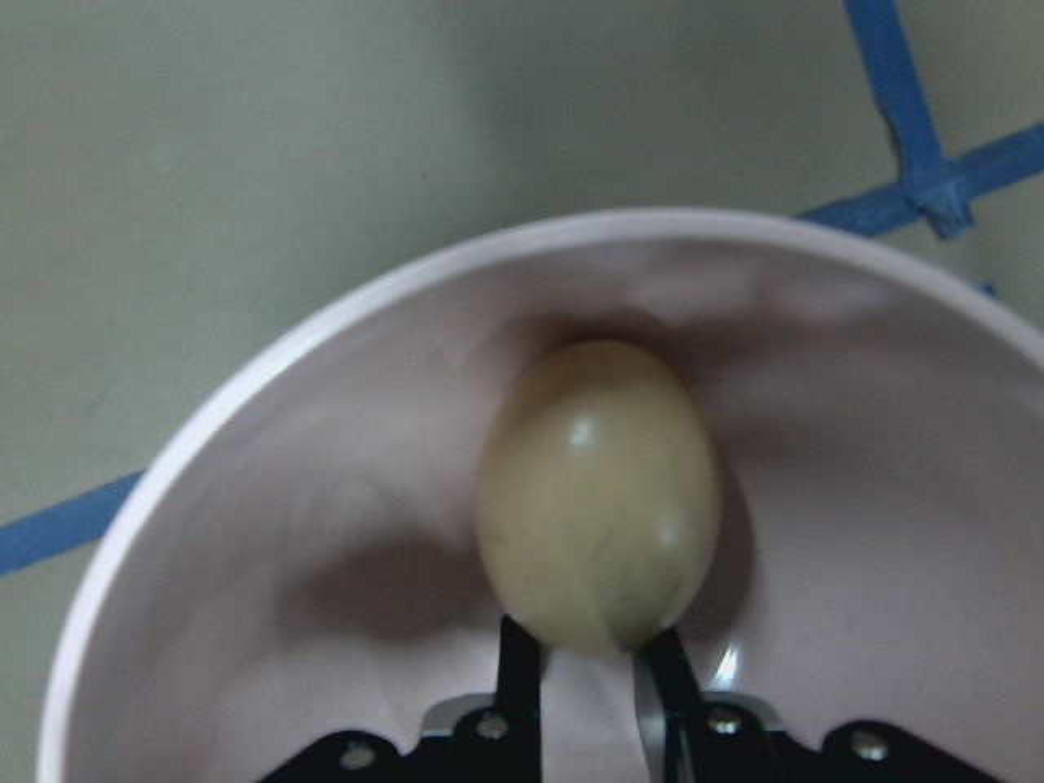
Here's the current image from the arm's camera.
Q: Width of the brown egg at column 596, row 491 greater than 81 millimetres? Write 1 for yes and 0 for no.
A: 0
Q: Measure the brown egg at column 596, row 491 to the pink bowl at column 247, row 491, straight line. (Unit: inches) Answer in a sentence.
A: The distance from the brown egg at column 596, row 491 to the pink bowl at column 247, row 491 is 2.8 inches.
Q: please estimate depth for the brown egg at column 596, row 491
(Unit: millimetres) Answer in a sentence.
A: The z-distance from the camera to the brown egg at column 596, row 491 is 140 millimetres.
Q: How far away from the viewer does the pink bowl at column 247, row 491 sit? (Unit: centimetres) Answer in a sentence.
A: The depth of the pink bowl at column 247, row 491 is 15.4 centimetres.
